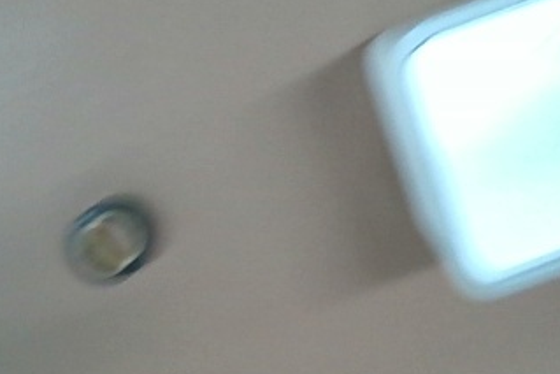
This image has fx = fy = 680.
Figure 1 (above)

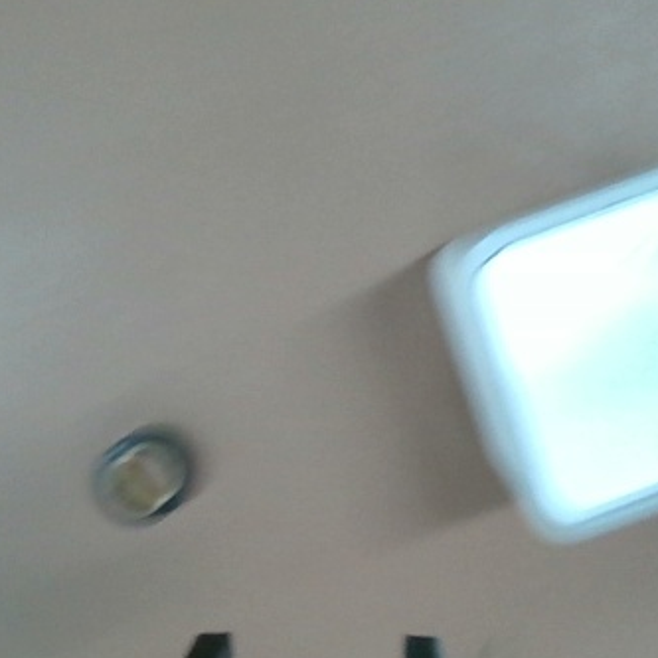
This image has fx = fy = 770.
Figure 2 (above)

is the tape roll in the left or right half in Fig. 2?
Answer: left
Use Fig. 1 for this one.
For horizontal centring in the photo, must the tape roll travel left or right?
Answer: right
